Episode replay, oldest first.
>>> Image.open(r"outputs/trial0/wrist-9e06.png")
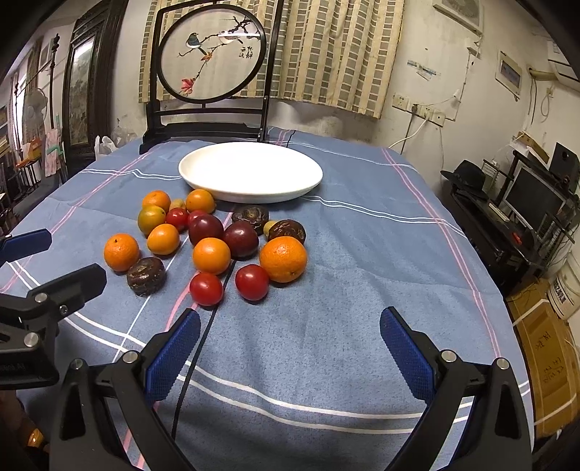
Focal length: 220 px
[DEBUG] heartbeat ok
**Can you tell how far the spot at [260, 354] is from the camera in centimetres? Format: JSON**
{"value_cm": 16.0}

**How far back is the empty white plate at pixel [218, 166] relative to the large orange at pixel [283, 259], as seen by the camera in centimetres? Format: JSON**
{"value_cm": 20.3}

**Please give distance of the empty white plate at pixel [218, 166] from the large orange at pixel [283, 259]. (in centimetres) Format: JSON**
{"value_cm": 29.6}

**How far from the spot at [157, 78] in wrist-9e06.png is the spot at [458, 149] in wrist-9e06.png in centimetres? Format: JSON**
{"value_cm": 152.3}

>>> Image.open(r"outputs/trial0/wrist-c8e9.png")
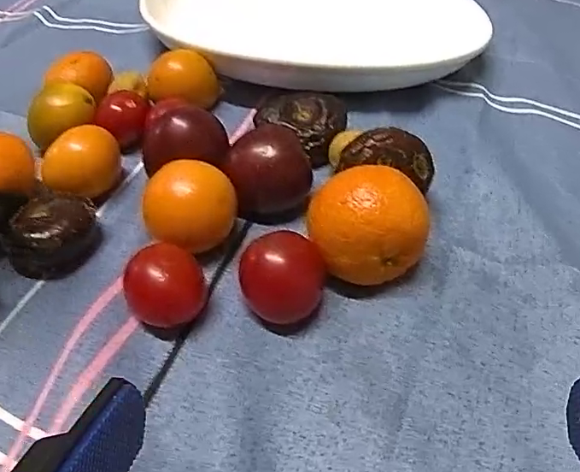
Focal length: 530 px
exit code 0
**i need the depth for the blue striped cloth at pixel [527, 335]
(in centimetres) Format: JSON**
{"value_cm": 17.9}

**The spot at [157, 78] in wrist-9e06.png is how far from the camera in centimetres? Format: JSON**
{"value_cm": 40.5}

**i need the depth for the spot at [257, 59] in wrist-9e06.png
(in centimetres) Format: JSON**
{"value_cm": 39.7}

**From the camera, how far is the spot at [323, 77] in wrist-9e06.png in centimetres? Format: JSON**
{"value_cm": 87.1}

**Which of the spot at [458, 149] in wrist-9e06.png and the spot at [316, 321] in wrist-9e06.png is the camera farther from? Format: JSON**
{"value": "spot at [458, 149] in wrist-9e06.png"}

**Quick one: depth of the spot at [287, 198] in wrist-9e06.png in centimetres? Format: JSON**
{"value_cm": 31.3}

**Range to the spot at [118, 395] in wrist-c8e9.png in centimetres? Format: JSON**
{"value_cm": 10.3}

